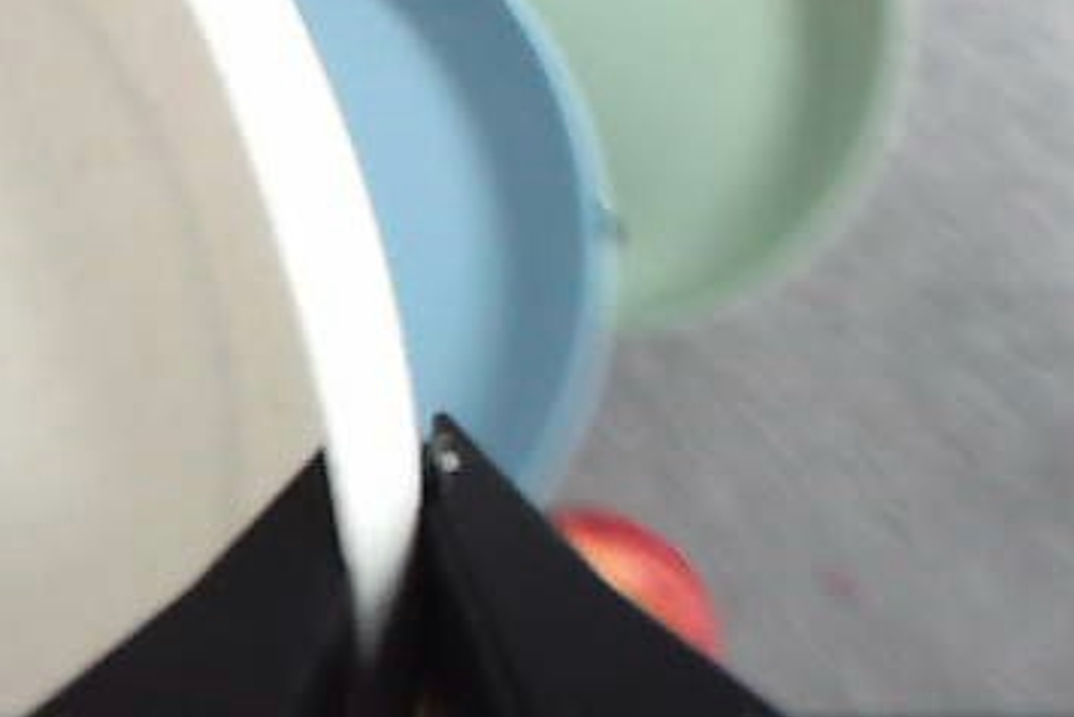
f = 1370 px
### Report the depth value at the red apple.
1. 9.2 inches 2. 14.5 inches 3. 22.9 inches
2

